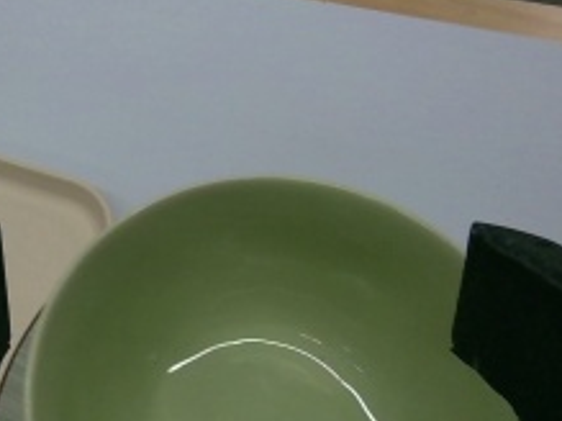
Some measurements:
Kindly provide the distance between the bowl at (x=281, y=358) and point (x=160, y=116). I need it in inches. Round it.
6
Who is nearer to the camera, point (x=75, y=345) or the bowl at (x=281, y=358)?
point (x=75, y=345)
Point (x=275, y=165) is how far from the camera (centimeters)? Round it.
28
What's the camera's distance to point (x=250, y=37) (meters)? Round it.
0.36
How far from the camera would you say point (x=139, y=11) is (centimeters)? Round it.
37
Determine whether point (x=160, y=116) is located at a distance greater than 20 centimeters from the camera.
yes
